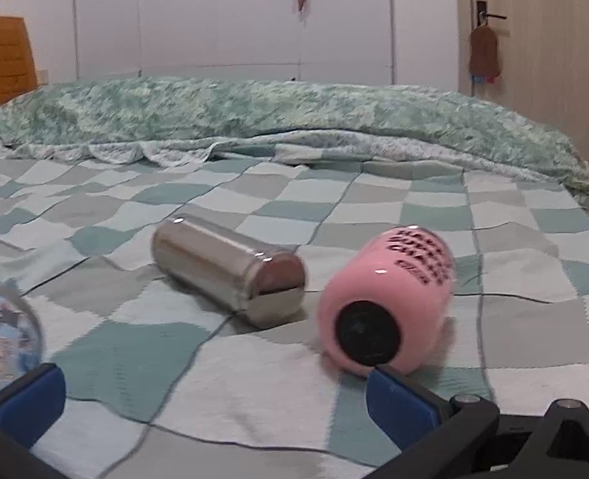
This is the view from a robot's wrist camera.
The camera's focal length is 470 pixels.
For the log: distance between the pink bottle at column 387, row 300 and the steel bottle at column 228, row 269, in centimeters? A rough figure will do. About 14 centimeters.
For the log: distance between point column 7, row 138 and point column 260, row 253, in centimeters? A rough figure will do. About 118 centimeters.
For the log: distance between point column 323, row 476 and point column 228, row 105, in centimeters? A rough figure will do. About 97 centimeters.
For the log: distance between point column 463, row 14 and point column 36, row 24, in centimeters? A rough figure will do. About 207 centimeters.
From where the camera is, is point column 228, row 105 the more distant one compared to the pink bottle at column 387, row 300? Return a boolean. True
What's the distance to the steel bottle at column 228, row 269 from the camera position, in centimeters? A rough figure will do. About 36 centimeters.
